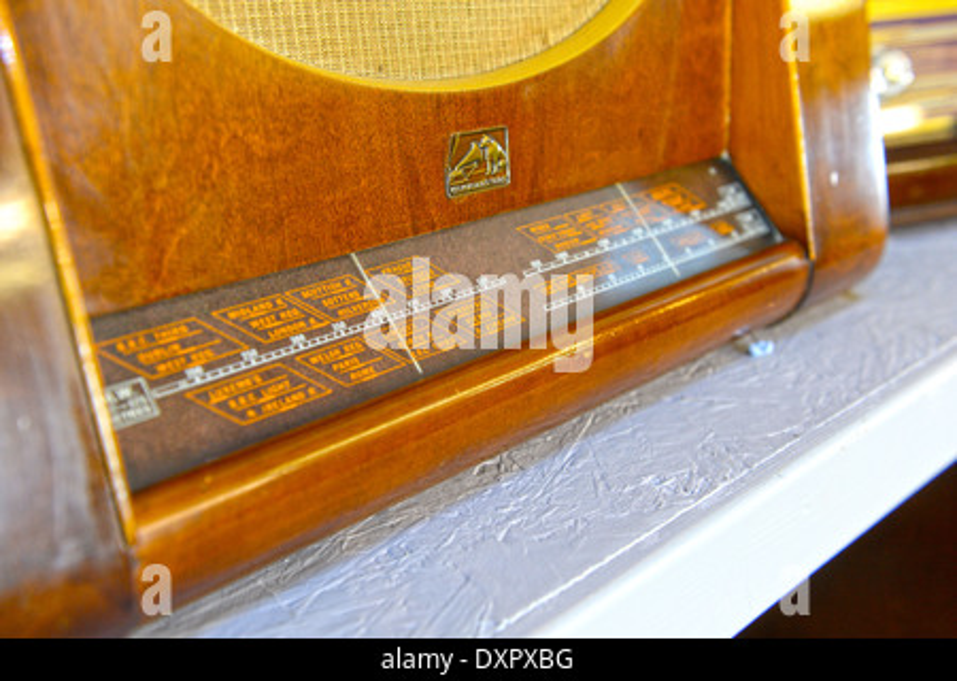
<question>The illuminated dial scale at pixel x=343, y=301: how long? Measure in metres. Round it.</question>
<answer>0.28 metres</answer>
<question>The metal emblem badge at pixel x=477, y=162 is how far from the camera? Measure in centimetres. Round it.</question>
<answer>58 centimetres</answer>
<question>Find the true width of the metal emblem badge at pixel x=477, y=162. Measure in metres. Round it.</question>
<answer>0.03 metres</answer>
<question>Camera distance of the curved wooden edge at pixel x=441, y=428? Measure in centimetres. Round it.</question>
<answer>53 centimetres</answer>
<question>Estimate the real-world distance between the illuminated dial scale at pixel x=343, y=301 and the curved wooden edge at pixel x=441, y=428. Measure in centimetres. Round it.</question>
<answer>7 centimetres</answer>
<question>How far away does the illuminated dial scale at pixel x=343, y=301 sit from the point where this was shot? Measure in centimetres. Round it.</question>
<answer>55 centimetres</answer>
